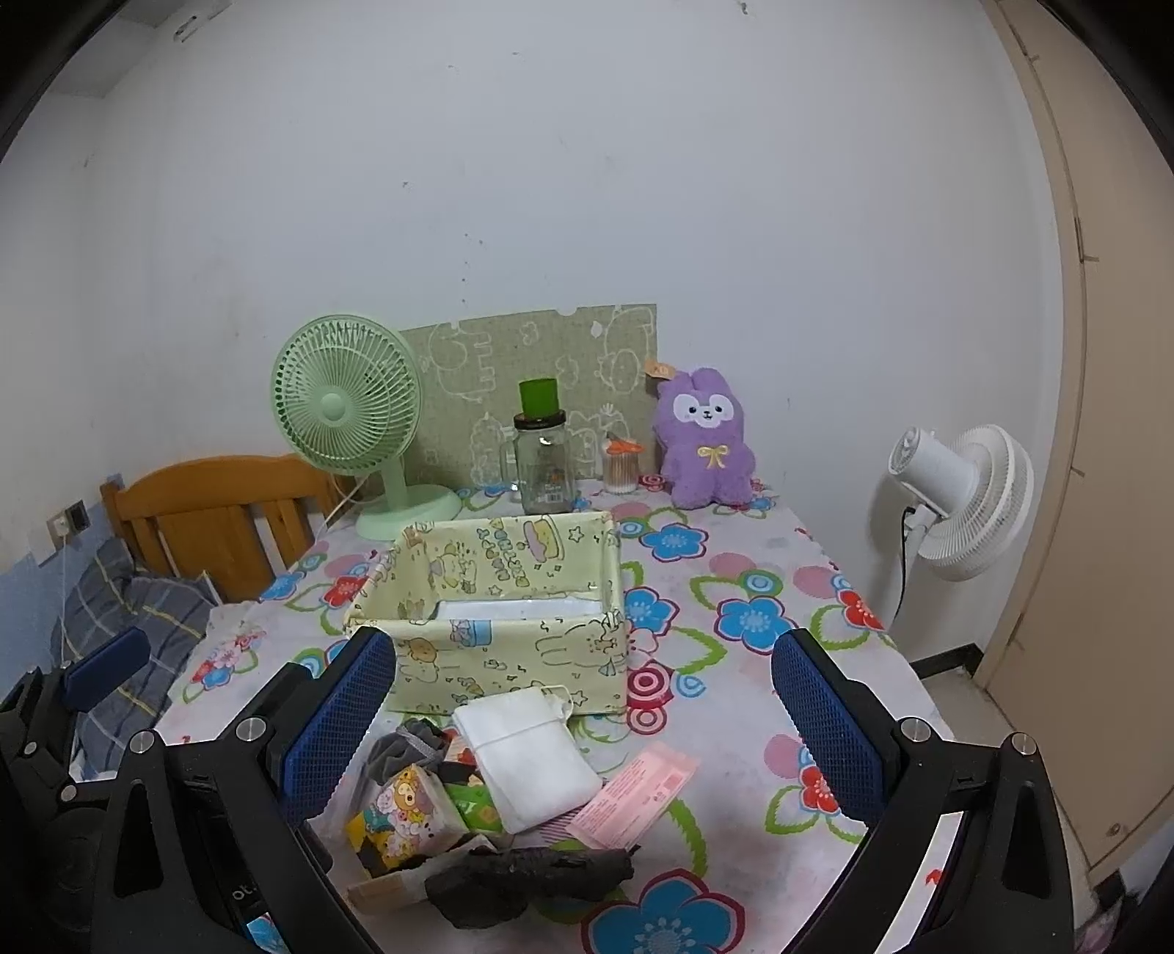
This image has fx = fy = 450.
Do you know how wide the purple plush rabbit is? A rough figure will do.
About 12 cm across.
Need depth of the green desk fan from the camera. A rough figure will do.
It's 47 cm away.
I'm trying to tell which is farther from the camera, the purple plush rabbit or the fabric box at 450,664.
My answer is the purple plush rabbit.
